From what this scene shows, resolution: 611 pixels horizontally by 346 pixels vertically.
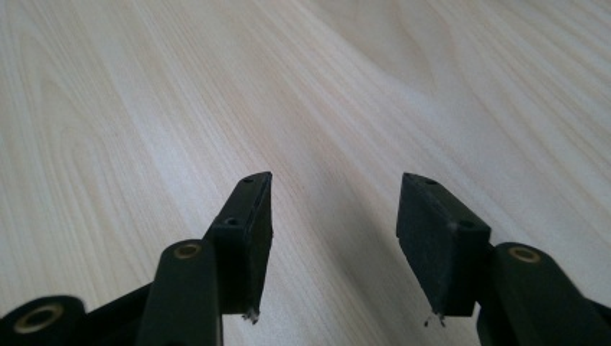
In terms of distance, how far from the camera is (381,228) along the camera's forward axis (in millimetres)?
135

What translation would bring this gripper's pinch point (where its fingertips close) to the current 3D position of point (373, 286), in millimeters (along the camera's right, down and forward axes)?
(20, 41, 18)

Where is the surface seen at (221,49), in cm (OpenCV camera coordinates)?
(-4.6, -6.7, 17.0)

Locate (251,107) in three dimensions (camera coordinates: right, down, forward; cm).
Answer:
(-2.7, -3.3, 15.9)

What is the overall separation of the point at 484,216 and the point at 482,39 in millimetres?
83

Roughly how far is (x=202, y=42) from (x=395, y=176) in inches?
5.00

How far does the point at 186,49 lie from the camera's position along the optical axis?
0.571 feet

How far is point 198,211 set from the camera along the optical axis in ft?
0.50

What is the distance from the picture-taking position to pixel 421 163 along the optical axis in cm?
13.8

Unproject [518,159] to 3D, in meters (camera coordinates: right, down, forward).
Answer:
(0.090, -0.006, 0.131)

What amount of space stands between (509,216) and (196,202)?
0.14 meters

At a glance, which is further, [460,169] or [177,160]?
[177,160]

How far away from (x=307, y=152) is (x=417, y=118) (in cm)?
5.2

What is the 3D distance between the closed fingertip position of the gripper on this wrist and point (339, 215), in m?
0.03

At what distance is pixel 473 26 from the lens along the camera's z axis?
0.15 m

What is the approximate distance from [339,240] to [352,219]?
1.0 centimetres

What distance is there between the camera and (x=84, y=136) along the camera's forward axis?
0.17 meters

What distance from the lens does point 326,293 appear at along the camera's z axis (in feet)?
0.43

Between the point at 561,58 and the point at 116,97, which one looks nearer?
the point at 561,58

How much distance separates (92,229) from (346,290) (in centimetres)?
13.0

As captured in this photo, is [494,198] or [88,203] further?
[88,203]

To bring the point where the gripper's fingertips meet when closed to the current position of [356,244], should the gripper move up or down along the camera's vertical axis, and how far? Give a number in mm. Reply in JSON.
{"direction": "down", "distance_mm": 24}

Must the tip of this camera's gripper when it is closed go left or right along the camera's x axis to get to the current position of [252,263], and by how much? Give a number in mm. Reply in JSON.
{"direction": "left", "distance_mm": 21}

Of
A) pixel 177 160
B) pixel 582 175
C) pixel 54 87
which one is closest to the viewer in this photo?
pixel 582 175

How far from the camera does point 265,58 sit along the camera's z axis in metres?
0.16

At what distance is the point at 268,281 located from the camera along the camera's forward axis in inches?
5.43

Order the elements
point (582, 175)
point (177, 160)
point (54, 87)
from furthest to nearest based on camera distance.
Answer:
point (54, 87)
point (177, 160)
point (582, 175)
